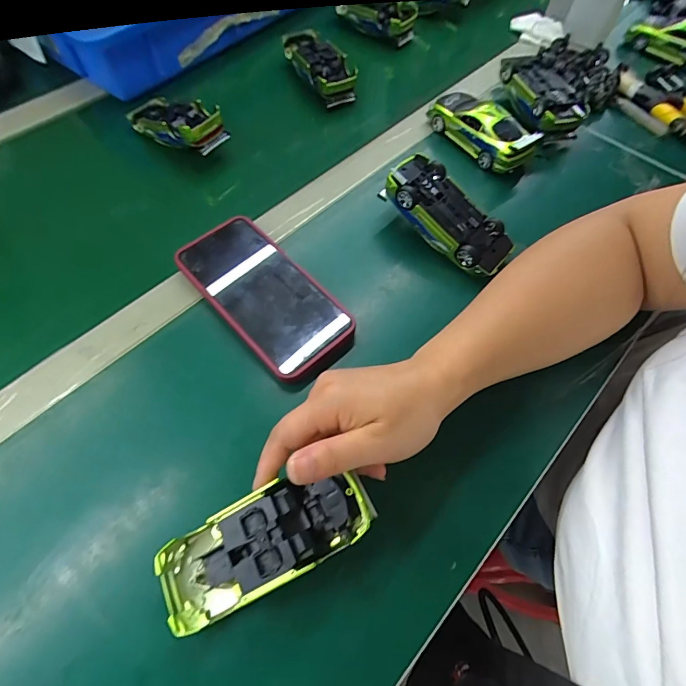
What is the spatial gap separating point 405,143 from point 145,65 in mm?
322

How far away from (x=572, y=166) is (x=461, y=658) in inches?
19.53

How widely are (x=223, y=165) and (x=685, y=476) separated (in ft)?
1.606

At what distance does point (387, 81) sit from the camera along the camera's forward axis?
1.952 ft

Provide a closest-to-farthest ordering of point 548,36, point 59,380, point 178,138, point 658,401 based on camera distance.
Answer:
1. point 658,401
2. point 59,380
3. point 178,138
4. point 548,36

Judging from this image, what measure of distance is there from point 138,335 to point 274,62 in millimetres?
364

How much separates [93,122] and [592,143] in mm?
635

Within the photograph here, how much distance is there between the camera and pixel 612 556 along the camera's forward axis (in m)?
0.228

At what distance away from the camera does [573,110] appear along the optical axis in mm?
418

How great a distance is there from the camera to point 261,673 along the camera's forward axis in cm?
22.9

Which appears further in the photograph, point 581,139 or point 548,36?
point 548,36

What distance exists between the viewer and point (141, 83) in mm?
472

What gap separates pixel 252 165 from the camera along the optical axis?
0.453m

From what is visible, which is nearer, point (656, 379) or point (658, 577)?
point (658, 577)

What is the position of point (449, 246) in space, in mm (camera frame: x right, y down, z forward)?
(96, -87, 355)

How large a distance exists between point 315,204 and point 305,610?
0.345 meters

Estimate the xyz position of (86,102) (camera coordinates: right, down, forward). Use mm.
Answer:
(-329, -308, 506)

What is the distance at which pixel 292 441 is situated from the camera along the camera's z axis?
23.9 cm

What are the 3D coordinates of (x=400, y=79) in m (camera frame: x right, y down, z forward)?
(0.086, -0.395, 0.591)

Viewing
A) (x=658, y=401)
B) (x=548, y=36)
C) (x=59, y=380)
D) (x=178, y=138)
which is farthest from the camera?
(x=548, y=36)

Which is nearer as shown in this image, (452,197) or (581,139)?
(452,197)

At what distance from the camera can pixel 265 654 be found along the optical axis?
0.769 ft

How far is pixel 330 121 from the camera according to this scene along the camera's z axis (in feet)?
1.644
